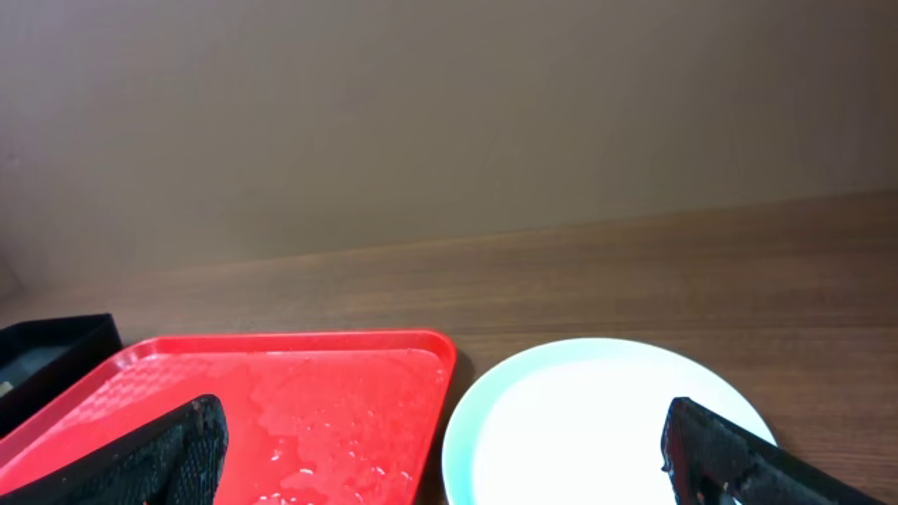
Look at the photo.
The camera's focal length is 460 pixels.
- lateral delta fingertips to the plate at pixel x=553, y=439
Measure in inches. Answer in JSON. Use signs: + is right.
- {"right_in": 2.8}
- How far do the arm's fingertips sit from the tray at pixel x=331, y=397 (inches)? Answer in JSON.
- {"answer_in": 12.7}
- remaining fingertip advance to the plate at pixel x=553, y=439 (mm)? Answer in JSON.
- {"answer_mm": 151}
